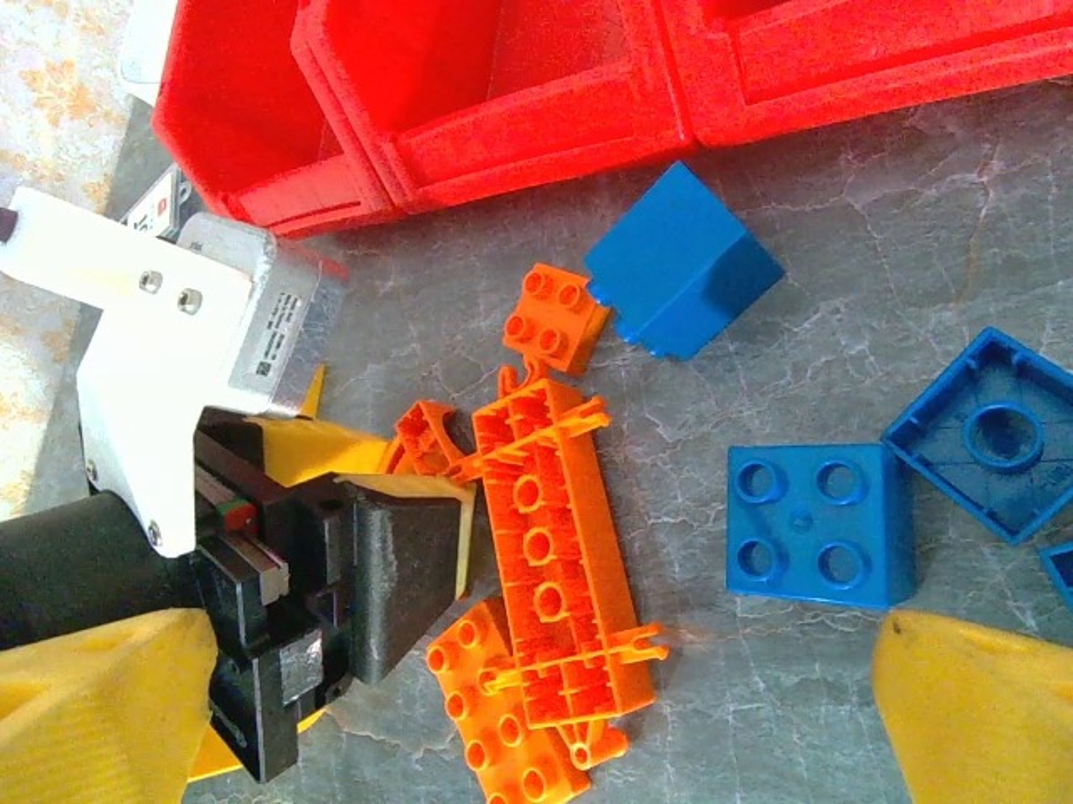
If the picture were reflected across its vertical centre line, is the blue brick @ x=679, y=268 then to the right or left of the blue cube @ x=990, y=431? right
On the horizontal interval spanning the centers of the blue brick @ x=679, y=268 and the blue cube @ x=990, y=431, which end, right or left, is the blue brick @ x=679, y=268 at? left
